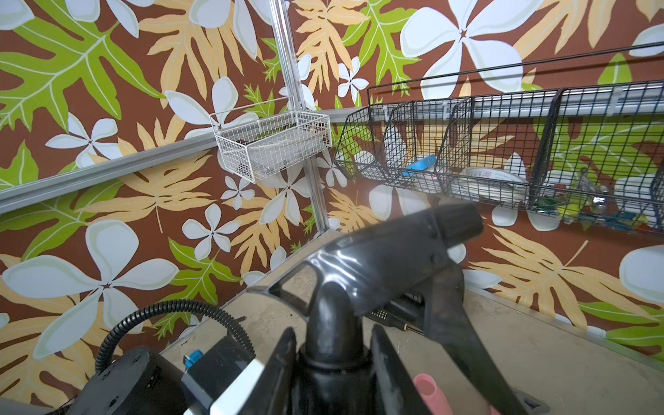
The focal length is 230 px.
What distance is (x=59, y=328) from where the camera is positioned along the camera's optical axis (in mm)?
464

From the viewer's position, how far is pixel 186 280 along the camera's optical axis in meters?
0.621

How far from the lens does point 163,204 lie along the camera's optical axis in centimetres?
55.0

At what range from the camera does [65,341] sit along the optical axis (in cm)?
47.5

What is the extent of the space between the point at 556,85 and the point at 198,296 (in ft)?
2.840

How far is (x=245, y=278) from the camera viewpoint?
747 millimetres

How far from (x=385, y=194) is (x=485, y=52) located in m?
0.365

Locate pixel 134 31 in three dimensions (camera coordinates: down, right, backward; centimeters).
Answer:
(-32.3, -38.7, -45.8)

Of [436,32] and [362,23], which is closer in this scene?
[436,32]

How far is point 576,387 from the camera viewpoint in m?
0.368

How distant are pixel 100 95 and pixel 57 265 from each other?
0.313 m

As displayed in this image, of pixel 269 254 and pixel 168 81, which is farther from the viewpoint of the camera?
pixel 269 254

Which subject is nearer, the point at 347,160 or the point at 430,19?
the point at 430,19

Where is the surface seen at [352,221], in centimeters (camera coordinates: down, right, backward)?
(4.7, 7.9, -82.0)

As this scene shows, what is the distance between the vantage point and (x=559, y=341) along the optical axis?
42.6 cm

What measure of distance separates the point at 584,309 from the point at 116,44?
3.305ft

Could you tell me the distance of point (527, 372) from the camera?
397 millimetres
